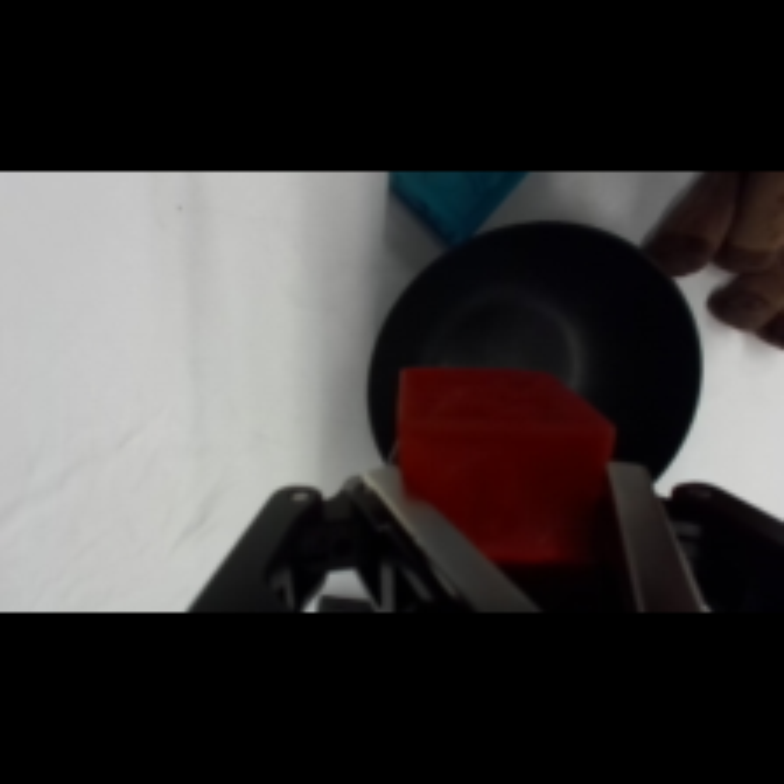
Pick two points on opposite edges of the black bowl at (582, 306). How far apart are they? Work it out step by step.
Physical span ~ 16.7 cm
Edges: (383, 334), (697, 355)
Span in pixels = sqrt((697 - 383)**2 + (355 - 334)**2) = 315 px
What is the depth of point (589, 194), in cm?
25.7
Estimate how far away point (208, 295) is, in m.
0.27
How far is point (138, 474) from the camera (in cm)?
30.1
